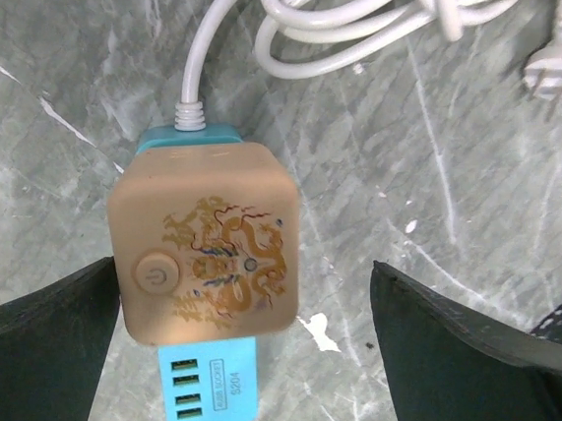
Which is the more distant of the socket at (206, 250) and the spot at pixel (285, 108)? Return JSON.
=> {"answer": "spot at pixel (285, 108)"}
